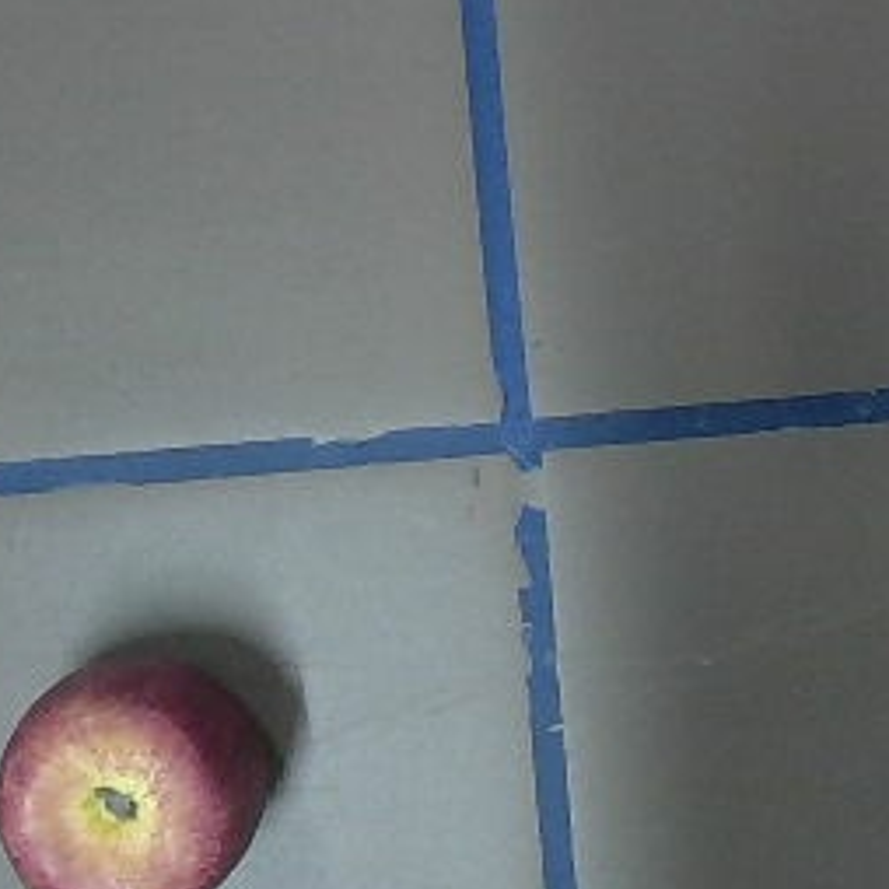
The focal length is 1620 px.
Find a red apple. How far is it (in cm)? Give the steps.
Pixel: (138, 771)
Edges: (38, 700), (219, 880)
Apparent size = √((219 − 38)² + (880 − 700)²) = 255 px
Actual size ≈ 7.1 cm
Depth = focal length × actual size ÷ apparent size = 1620 × 7.1 ÷ 255 = 45.1 cm
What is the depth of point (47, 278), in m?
0.489
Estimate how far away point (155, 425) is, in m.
0.494
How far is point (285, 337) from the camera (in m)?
0.490
